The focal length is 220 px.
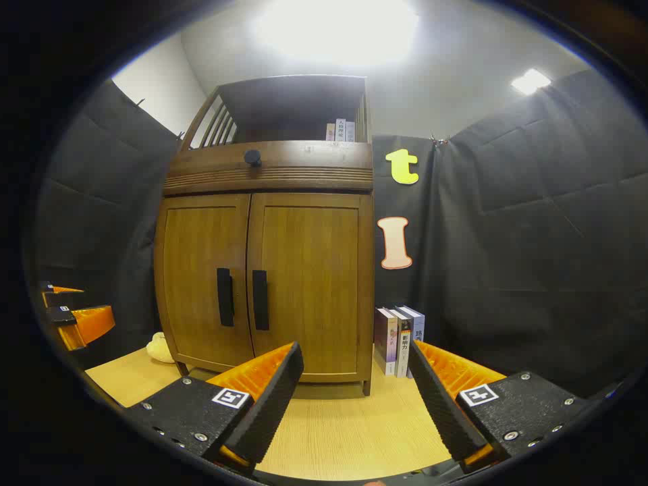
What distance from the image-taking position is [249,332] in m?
0.445

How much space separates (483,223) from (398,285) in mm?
598

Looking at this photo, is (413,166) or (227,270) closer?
(227,270)

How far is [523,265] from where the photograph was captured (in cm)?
48.3

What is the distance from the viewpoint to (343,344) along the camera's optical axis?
1.470 feet

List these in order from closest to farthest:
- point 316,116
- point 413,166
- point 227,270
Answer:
point 227,270 → point 316,116 → point 413,166

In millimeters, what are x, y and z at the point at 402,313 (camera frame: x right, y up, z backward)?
(251, -262, -636)

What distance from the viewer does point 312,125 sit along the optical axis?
789mm

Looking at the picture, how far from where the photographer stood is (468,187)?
0.772 meters

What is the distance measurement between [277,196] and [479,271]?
2.491 ft

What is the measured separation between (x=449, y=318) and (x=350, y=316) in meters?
0.594

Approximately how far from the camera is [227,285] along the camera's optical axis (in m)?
0.422

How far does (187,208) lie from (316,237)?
0.338 metres

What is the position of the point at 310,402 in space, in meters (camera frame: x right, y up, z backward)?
(-0.063, -0.537, -0.480)

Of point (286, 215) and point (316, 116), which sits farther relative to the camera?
point (316, 116)

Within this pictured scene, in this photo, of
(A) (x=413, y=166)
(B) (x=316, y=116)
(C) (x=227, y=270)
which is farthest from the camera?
(A) (x=413, y=166)

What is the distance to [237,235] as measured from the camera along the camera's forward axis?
0.454m

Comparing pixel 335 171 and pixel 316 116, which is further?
pixel 316 116

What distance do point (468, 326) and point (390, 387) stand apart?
41.1cm

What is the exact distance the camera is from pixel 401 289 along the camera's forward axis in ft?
3.582

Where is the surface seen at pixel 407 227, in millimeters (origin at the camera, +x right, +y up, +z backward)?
(454, 101, -1117)

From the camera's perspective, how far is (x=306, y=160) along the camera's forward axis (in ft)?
1.510

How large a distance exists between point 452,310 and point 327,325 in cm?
62.0
